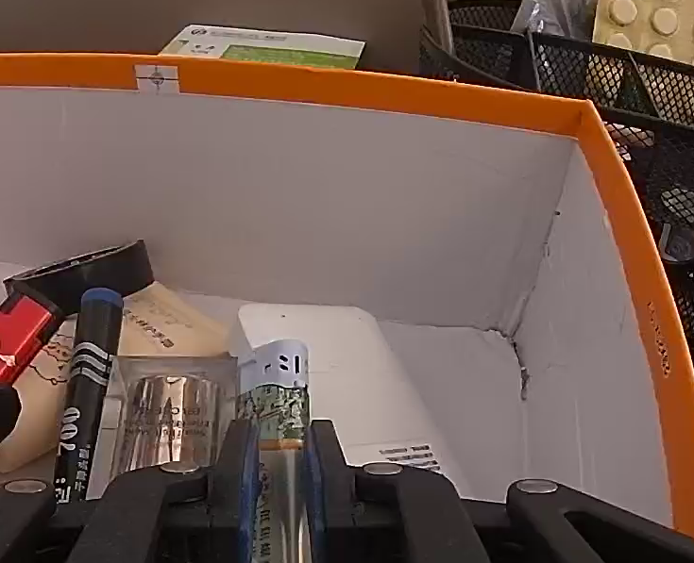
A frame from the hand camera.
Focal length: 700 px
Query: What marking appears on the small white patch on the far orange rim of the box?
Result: A crosshair inside a circle
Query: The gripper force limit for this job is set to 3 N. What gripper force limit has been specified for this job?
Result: 3 N
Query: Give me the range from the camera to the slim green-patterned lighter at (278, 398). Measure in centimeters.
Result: 15.1 centimeters
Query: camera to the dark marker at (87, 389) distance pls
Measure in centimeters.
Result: 19.2 centimeters
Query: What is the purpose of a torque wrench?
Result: A torque wrench is used to tighten fasteners to a specified torque.
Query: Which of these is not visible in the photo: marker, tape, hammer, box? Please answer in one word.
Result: Hammer
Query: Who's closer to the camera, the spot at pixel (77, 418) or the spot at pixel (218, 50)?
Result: the spot at pixel (77, 418)
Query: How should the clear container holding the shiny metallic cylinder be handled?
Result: Grip it gently by its sides so that the clear walls are not cracked or crushed.
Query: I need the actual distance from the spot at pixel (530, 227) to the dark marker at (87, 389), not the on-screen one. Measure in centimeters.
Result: 15.5 centimeters
